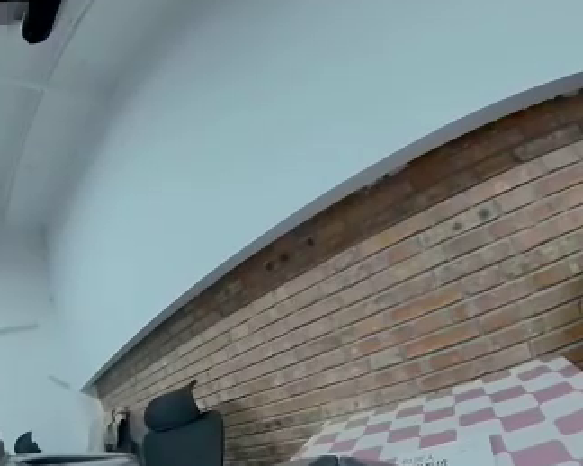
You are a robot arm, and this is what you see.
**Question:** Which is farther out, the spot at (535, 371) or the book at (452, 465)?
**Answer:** I think the spot at (535, 371).

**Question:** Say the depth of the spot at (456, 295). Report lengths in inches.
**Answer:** Close to 26.7 inches.

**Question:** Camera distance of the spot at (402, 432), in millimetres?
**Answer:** Looks like 497 millimetres.

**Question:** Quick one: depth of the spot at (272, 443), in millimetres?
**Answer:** That's 923 millimetres.

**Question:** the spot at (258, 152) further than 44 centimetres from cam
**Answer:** Yep

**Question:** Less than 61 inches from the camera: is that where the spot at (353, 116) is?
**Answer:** Yep

